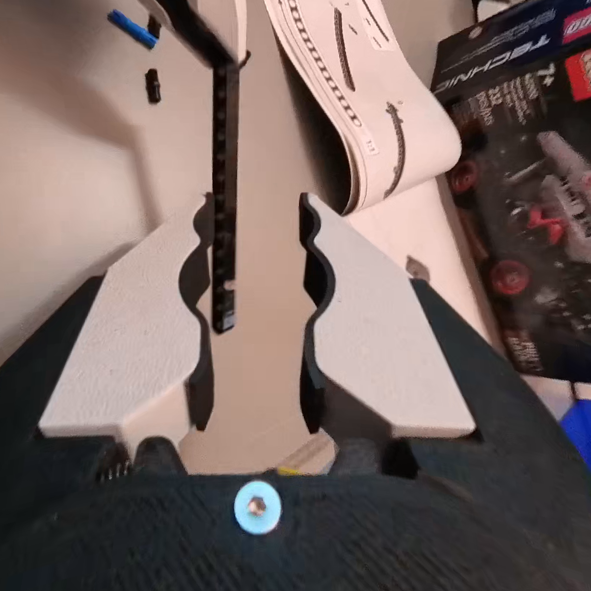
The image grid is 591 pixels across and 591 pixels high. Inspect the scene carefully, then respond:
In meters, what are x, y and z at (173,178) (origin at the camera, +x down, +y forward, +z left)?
(-0.060, 0.188, 0.063)

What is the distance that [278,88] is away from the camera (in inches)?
9.20

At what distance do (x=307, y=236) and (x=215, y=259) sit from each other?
51mm

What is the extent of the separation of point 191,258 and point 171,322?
22 millimetres

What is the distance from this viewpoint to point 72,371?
0.070 metres

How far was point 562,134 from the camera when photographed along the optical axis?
0.941ft

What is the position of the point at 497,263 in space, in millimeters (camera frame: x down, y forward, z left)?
(-32, 367, -175)

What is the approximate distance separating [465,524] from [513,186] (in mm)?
331

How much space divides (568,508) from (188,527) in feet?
0.166

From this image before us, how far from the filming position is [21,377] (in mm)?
68

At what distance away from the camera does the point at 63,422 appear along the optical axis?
6.3 cm

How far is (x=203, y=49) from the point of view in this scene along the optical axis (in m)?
0.132

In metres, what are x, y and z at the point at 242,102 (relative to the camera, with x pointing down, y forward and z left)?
(-0.115, 0.216, 0.032)

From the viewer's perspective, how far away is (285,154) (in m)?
0.237

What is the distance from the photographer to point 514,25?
1.002 ft

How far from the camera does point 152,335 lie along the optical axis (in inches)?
3.05

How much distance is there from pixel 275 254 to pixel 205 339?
0.155m
